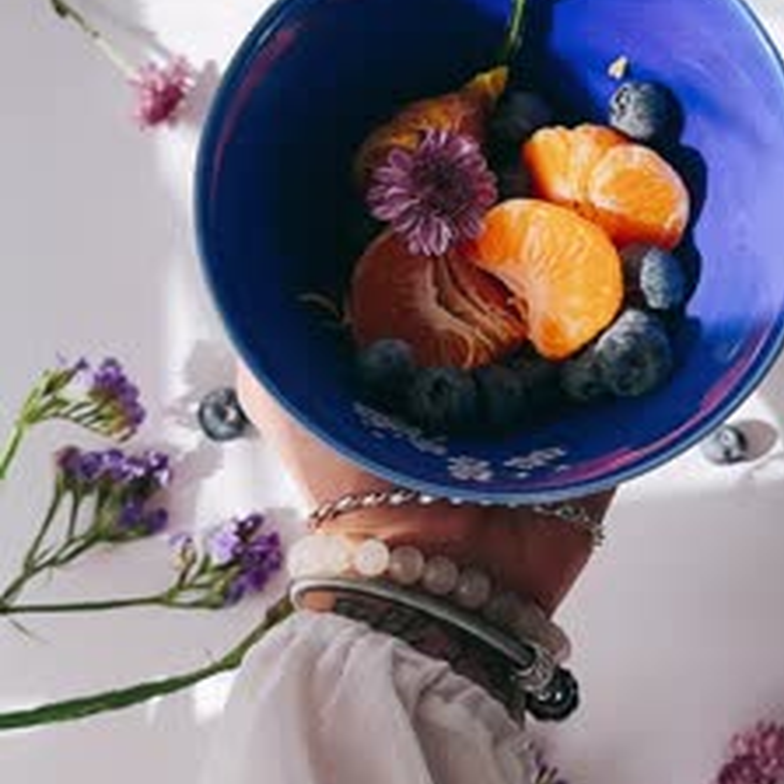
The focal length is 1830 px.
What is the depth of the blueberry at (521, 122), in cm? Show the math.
Edge pixels: (491, 119), (552, 119)
True size ≈ 2.2 cm
Size in pixels = 552 − 491 = 61 px
Depth = focal length × true size / size in pixels = 1830 × 2.2 / 61 = 66.0 cm
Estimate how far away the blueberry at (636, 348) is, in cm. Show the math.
Edge pixels: (663, 324), (604, 390)
True size ≈ 3.0 cm
Size in pixels = √((663 − 604)² + (390 − 324)²) = 89 px
Depth = focal length × true size / size in pixels = 1830 × 3.0 / 89 = 61.7 cm
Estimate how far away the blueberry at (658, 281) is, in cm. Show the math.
Edge pixels: (661, 249), (661, 314)
True size ≈ 2.3 cm
Size in pixels = 314 − 249 = 65 px
Depth = focal length × true size / size in pixels = 1830 × 2.3 / 65 = 64.8 cm
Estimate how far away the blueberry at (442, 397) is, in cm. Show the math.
Edge pixels: (406, 401), (478, 401)
True size ≈ 2.4 cm
Size in pixels = 478 − 406 = 72 px
Depth = focal length × true size / size in pixels = 1830 × 2.4 / 72 = 61.0 cm
